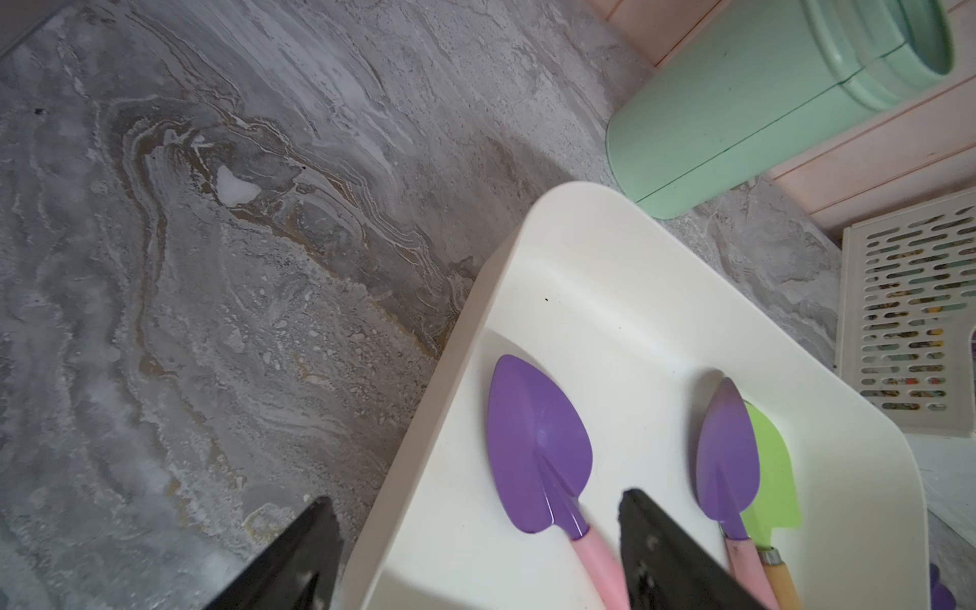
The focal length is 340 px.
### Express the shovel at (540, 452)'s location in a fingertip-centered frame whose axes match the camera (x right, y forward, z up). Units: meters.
(0.036, 0.106, -0.027)

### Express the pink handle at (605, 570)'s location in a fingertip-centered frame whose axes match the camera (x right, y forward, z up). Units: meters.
(0.074, 0.106, -0.092)

